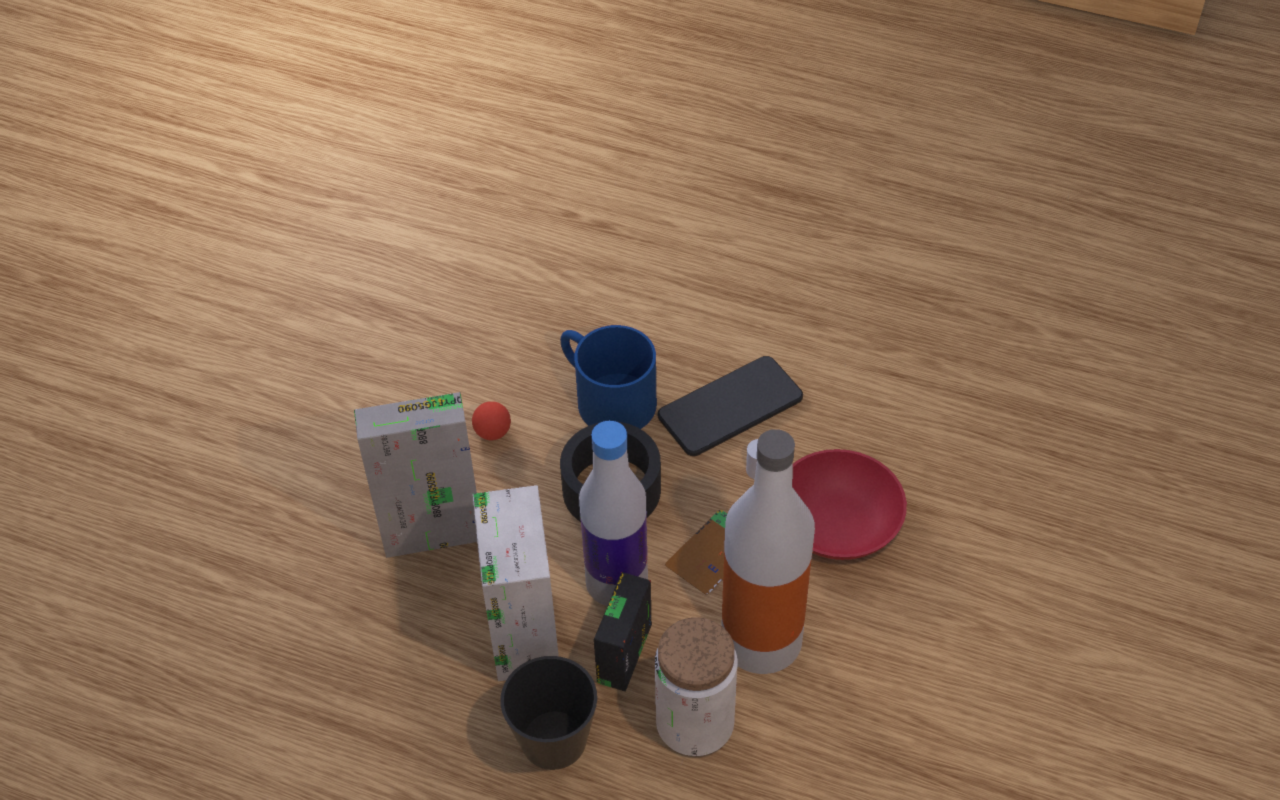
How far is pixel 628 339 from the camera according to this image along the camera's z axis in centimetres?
174.9

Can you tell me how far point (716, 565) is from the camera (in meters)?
1.648

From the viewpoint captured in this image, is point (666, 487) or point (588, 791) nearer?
point (588, 791)

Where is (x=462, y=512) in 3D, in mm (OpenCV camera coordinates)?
(-169, 107, 1627)

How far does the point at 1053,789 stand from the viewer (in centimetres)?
149.7

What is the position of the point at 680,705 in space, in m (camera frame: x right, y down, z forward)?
(0.034, 0.260, 1.450)

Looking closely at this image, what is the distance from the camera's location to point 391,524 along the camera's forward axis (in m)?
1.619

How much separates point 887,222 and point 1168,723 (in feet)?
2.171

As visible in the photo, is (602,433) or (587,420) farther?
(587,420)

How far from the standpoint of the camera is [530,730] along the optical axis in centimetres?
153.7

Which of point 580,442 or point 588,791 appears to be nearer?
point 588,791

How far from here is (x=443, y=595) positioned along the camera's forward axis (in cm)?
163.3

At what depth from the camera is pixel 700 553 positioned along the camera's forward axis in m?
1.657

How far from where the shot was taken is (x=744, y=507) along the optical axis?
56.03 inches

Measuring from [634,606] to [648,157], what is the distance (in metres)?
0.670

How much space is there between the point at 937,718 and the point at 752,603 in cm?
21.2

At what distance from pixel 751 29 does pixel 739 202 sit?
30.8 centimetres
